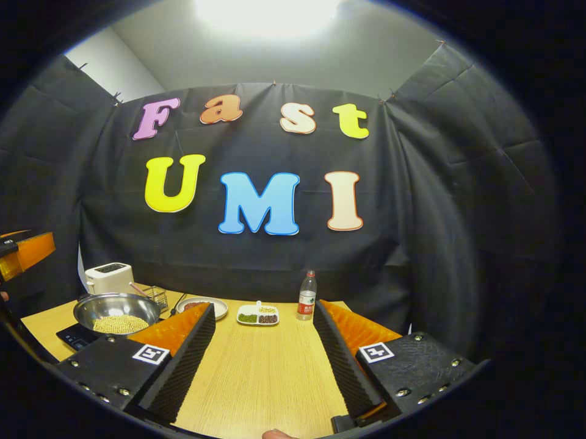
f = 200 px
The camera is separated from the divided dish @ column 257, row 315 by 63.8 cm.
Between the point at column 121, row 123 and the white toaster @ column 108, row 278, the more distant from the lens is the point at column 121, row 123.
Looking through the camera, the bottle @ column 305, row 296 is about 65.0 cm away.
The depth gap between the point at column 256, row 320 and the farther point at column 323, row 81 is 118.6 cm.
In this image, the depth of the wooden table @ column 261, row 372 is roughly 33.7 cm.
The range from the camera to the point at column 287, row 368 is 36.4 cm.
The camera sees the point at column 370, row 168 at a depth of 87.1 cm.
The range from the camera to the point at column 394, row 283 is 78.4 cm.
